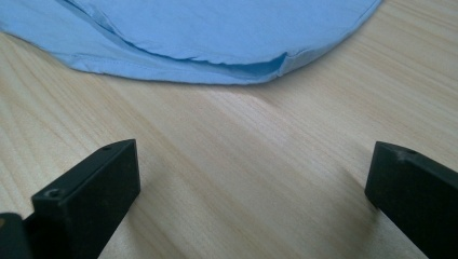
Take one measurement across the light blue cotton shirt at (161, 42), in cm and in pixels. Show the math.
Physical span ≈ 16.6 cm
Opposite edges: (29, 42), (339, 42)
Apparent span = 339 − 29 = 310 px
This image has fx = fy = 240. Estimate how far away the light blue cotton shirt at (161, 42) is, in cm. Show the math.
Distance from the camera = focal length × physical span ÷ apparent span = 240 × 16.6 ÷ 310 = 12.9 cm
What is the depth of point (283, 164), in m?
0.097
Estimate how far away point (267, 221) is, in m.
0.087
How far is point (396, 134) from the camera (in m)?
0.104
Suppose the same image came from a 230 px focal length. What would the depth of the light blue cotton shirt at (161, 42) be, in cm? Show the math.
Distance from the camera = focal length × physical span ÷ apparent span = 230 × 16.6 ÷ 310 = 12.3 cm
